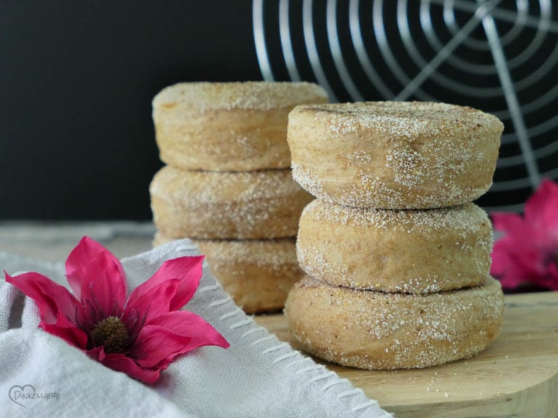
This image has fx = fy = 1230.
(1) need width of the pink flower petal at (174,338)
Solution: 17mm
(2) Depth reading at the stacked baked good at (393,232)?
Solution: 518mm
(3) What's the distance to the flower center from the camera position?
Solution: 488mm
(4) Hey, how wide's the flower center?
Solution: 14mm
(5) gripper aperture needed for the stacked baked good at (393,232)?
Solution: 82mm
